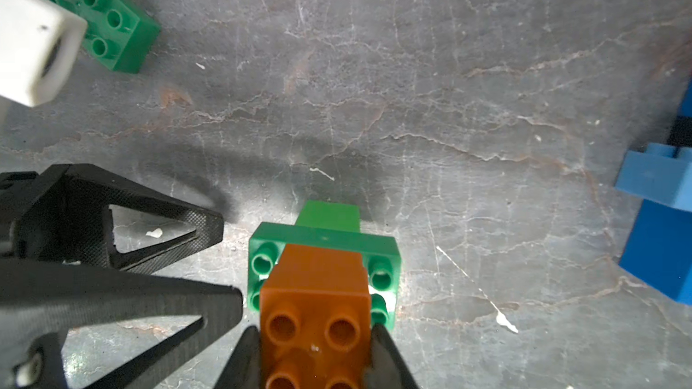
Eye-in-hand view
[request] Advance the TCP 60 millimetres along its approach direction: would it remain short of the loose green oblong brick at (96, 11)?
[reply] yes
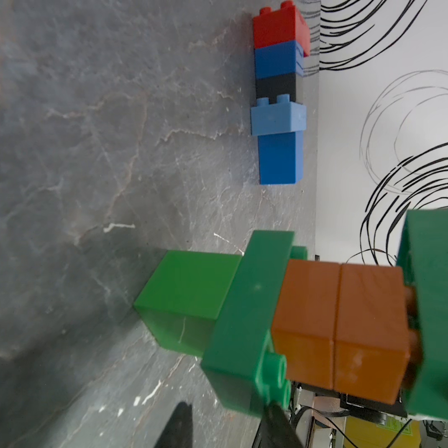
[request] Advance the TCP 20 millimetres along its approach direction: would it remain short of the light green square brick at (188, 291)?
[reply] yes
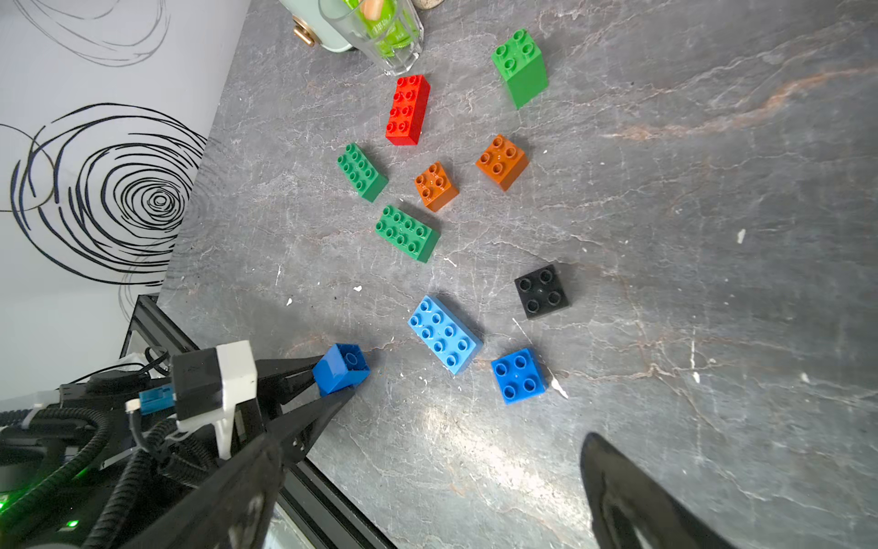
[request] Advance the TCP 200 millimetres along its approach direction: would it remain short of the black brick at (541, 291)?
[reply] no
